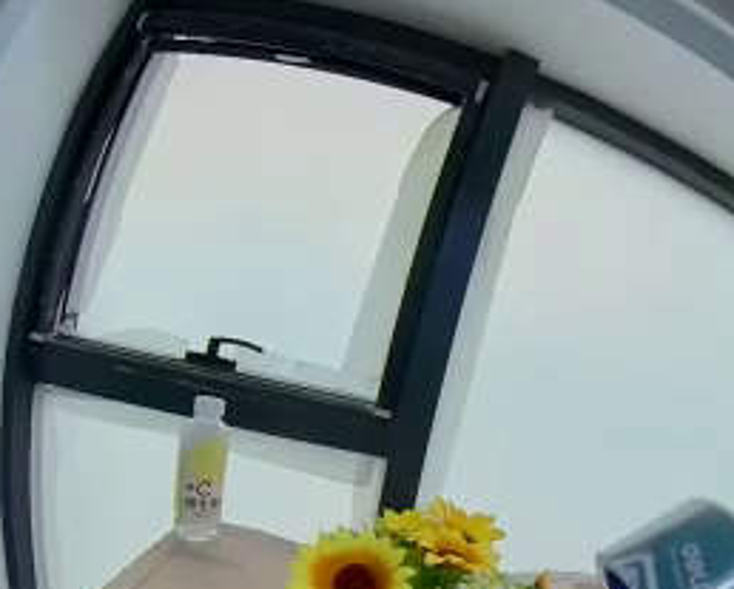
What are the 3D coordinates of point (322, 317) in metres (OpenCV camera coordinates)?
(-0.096, 0.048, 0.998)

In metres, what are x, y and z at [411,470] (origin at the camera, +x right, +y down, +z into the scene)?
(0.075, 0.354, 0.839)

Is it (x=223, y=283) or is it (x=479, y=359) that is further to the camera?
(x=223, y=283)

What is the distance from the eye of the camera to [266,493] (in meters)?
0.93

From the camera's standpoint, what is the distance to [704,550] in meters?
0.08

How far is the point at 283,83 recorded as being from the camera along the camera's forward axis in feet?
3.54

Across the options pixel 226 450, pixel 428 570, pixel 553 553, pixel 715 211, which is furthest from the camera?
pixel 715 211

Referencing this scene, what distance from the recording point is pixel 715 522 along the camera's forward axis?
0.09 m

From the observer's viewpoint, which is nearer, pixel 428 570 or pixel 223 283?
pixel 428 570

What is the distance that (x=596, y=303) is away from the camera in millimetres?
932

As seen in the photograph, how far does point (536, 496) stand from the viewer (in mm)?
873

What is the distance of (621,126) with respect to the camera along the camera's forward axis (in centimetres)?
94.6

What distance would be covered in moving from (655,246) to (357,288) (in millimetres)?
735

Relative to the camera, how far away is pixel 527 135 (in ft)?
3.25

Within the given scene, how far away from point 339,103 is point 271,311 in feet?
1.61

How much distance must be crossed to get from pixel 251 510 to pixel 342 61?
3.291 ft

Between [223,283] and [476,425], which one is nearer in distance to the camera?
[476,425]

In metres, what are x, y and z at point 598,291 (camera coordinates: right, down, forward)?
(0.534, -0.031, 0.936)

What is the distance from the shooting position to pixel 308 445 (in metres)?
0.93

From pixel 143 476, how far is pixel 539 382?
92.9cm

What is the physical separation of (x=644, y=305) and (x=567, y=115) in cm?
50.8

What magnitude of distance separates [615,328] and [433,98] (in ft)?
2.25

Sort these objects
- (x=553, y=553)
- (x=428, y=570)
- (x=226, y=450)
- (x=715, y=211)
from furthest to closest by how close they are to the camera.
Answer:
1. (x=715, y=211)
2. (x=553, y=553)
3. (x=226, y=450)
4. (x=428, y=570)
